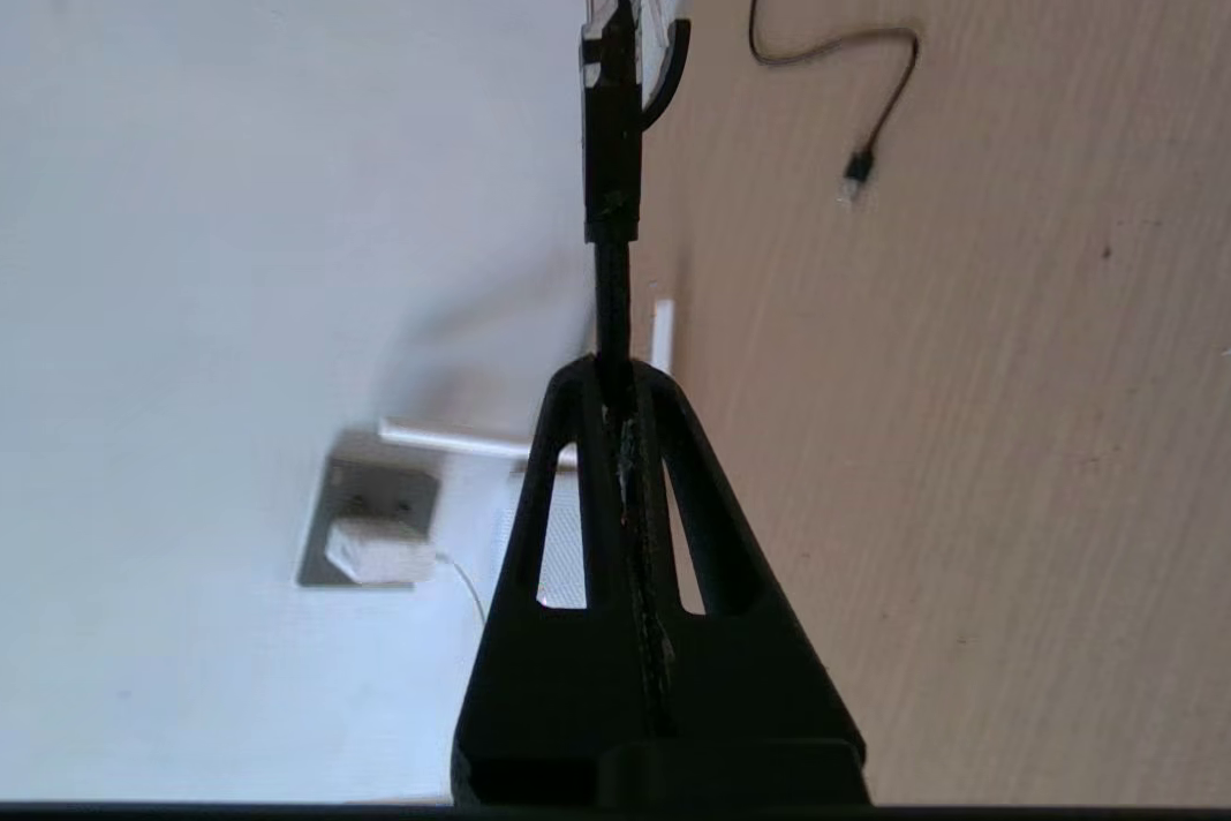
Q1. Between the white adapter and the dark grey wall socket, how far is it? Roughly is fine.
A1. 0.04 m.

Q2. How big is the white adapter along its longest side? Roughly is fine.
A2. 0.07 m.

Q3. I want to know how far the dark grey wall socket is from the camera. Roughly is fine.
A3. 0.50 m.

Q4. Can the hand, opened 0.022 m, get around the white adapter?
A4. No.

